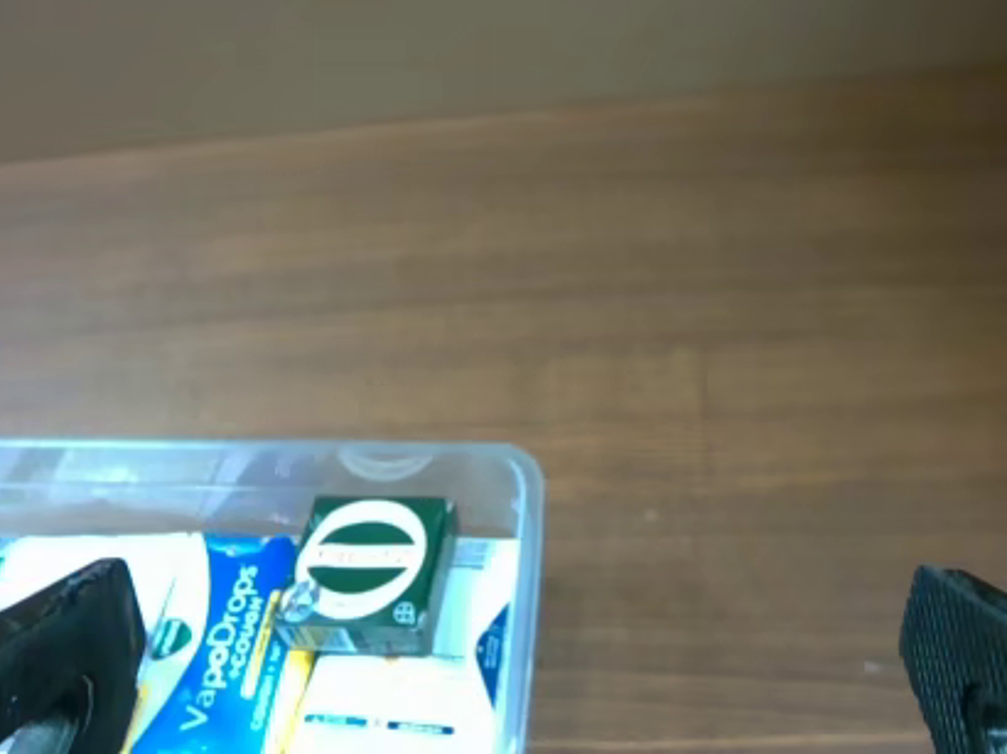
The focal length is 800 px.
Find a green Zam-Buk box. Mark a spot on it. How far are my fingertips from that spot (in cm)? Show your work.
Where the fingertips would meet: pixel (541, 601), depth ≈ 9.5 cm
Green Zam-Buk box: pixel (362, 605), depth ≈ 31.6 cm
Ahead = object depth − fingertip depth = 31.6 − 9.5 = 22.1 cm
Right of the fingertips ≈ -7.2 cm
Down from the fingertips ≈ 8.3 cm
Distance = √(ahead² + right² + down²) = √(22.1² + (-7.2)² + 8.3²) = 24.7 cm
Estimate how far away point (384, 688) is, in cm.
32.0
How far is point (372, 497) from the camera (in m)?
0.36
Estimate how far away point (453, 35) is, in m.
0.65
